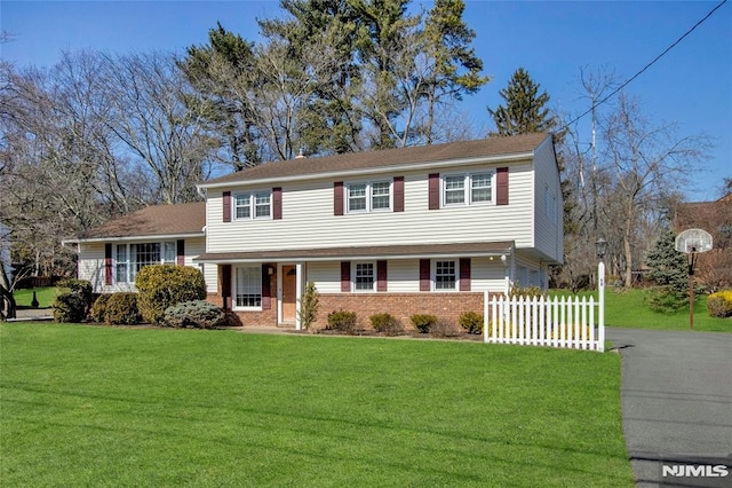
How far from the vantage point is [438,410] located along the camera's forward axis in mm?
7449

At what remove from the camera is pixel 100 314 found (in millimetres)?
21219

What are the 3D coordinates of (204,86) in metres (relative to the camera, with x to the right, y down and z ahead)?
(-9.82, -9.54, 37.25)

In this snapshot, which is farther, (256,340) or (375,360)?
(256,340)

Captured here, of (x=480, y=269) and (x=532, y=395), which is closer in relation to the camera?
(x=532, y=395)

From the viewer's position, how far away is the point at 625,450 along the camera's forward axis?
19.6 feet

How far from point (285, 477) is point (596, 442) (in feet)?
10.4

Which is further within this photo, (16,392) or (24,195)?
(24,195)

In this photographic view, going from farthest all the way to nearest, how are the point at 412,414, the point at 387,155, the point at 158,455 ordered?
the point at 387,155, the point at 412,414, the point at 158,455

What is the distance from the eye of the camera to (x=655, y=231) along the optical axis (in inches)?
1905

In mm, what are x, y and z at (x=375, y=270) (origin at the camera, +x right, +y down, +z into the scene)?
(307, 849, 19406)

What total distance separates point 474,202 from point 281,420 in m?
12.6

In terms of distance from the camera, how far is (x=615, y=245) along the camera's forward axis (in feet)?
147

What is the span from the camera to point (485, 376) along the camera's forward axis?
31.8 ft

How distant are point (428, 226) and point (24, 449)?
1416 centimetres

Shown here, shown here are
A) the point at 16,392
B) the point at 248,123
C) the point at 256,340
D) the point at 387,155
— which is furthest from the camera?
the point at 248,123

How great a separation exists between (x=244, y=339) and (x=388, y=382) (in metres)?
6.48

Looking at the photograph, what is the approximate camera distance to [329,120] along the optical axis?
3819 cm

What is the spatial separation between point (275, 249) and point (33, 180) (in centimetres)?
978

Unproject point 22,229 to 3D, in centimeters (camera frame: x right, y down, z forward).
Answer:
(-1293, -54, 2309)

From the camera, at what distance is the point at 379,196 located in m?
19.9

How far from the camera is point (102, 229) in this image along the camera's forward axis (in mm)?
25312

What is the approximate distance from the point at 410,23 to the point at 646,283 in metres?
20.5
